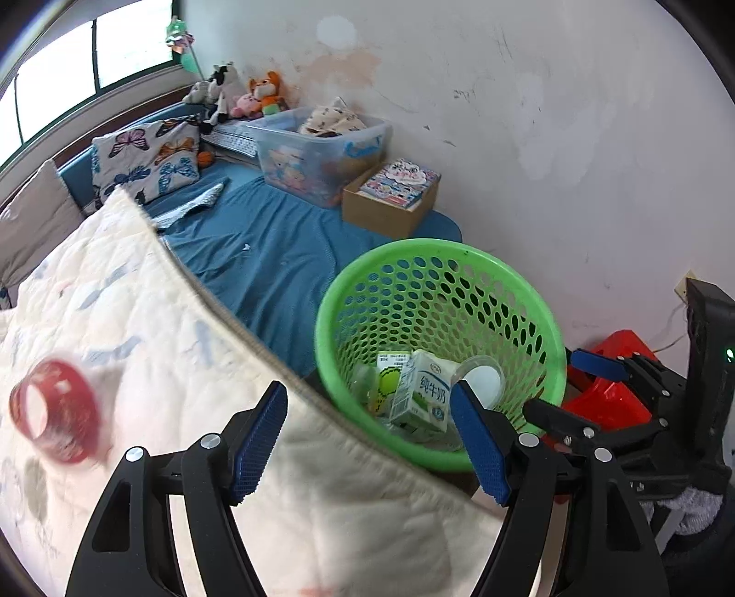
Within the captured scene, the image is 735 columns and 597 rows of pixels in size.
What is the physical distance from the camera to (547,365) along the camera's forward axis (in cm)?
26.7

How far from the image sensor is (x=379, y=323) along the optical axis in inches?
16.53

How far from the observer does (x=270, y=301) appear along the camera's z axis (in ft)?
2.06

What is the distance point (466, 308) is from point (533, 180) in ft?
1.78

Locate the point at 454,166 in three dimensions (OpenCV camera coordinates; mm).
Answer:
(275, -459, 774)

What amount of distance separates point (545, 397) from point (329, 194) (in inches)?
31.05

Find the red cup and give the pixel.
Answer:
(55,411)

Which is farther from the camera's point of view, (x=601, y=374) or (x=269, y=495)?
(x=601, y=374)

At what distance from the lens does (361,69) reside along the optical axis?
2.302ft

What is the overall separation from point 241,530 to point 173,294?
0.699ft

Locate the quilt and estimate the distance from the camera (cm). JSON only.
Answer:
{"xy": [138, 322], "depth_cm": 20.3}

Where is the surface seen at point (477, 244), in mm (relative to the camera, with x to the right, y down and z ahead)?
(381, -231, 894)

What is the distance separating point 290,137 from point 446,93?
1.577 feet

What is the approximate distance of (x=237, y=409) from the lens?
0.17 metres

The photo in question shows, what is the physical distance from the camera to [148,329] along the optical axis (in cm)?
20.0

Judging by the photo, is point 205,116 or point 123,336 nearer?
point 123,336

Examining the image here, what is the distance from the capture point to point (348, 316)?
1.069ft

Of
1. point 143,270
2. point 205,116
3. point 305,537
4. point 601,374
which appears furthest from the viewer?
point 205,116

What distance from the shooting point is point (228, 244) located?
0.73 m
